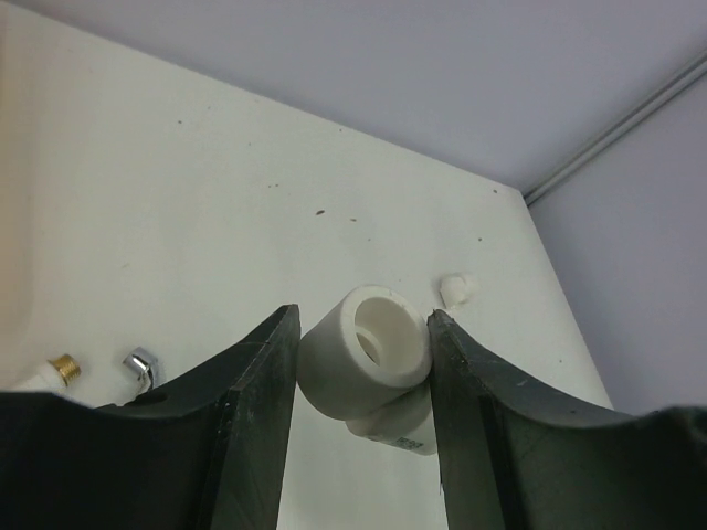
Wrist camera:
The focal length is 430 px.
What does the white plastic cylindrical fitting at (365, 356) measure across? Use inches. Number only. 1.7
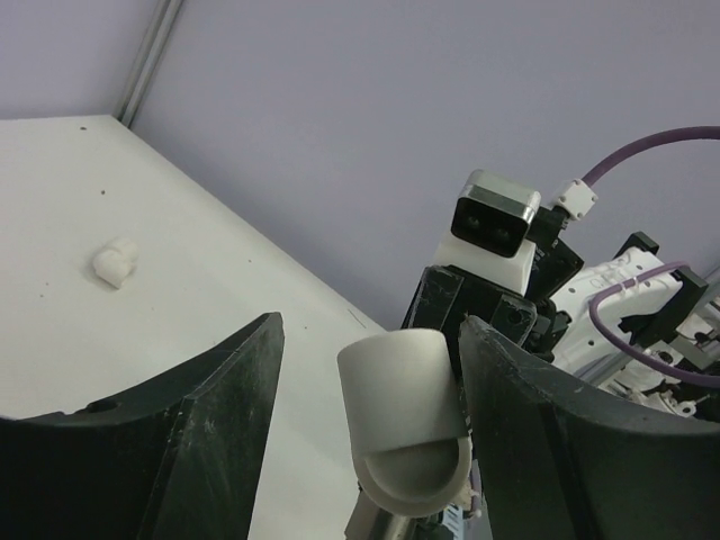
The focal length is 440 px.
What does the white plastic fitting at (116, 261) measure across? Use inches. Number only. 1.7
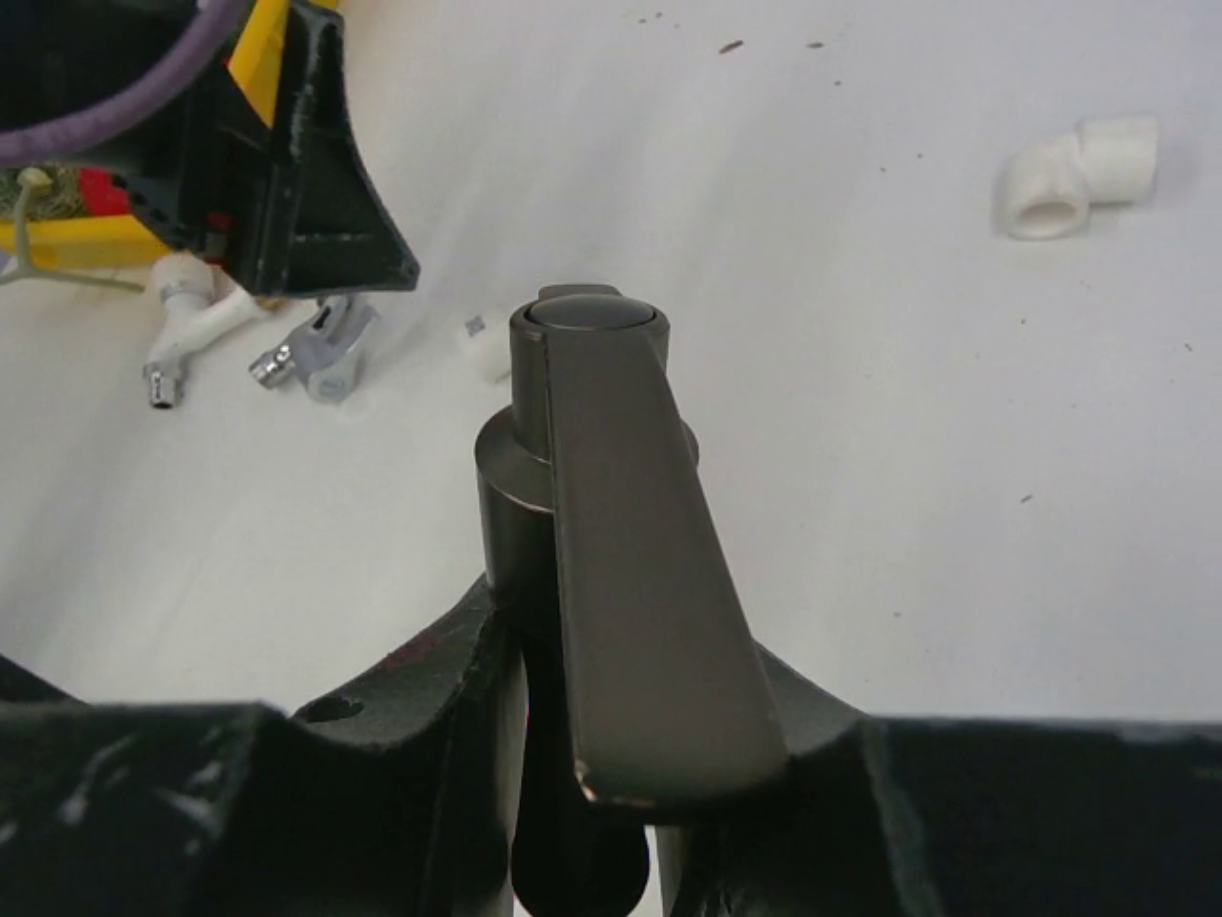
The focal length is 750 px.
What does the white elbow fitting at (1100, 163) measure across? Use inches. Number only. 1.3
